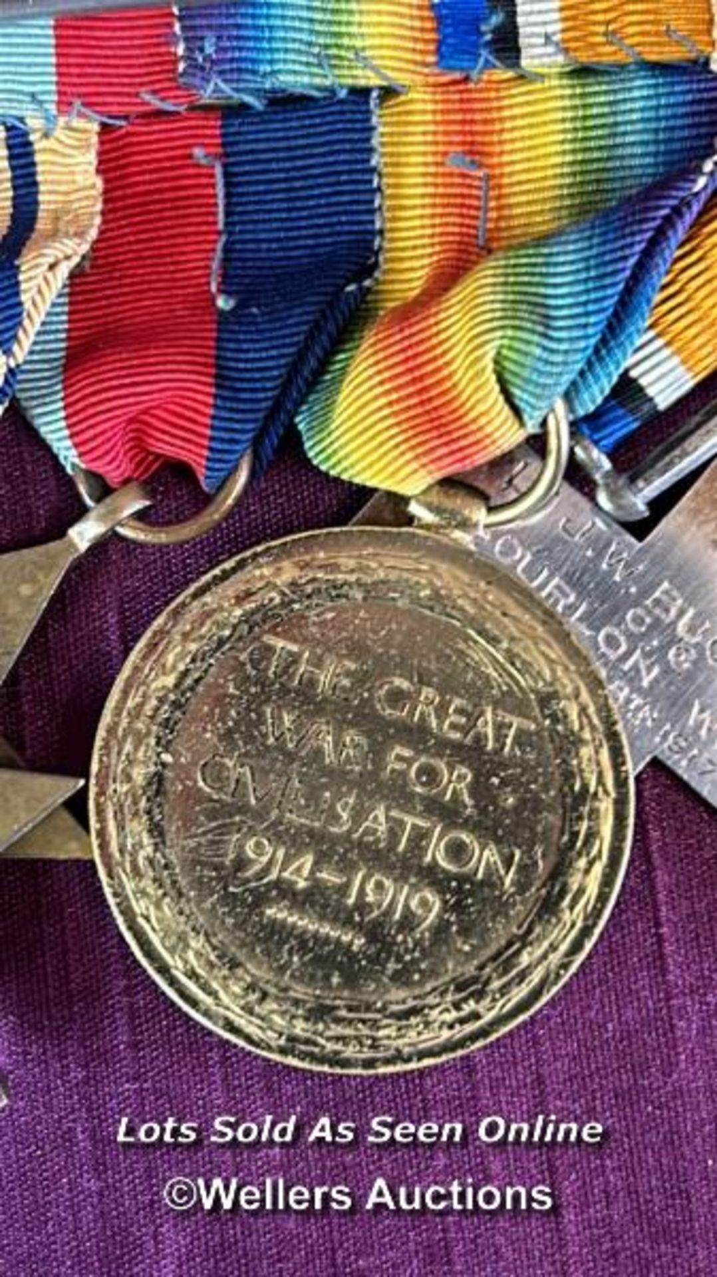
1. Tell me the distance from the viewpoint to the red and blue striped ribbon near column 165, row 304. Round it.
19 centimeters.
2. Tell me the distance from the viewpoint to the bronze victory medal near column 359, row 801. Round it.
19 centimeters.
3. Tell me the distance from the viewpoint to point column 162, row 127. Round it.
19 centimeters.
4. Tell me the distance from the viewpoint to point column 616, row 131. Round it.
19 centimeters.
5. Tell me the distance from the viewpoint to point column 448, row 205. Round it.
19 centimeters.
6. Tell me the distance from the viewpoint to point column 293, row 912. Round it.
19 centimeters.
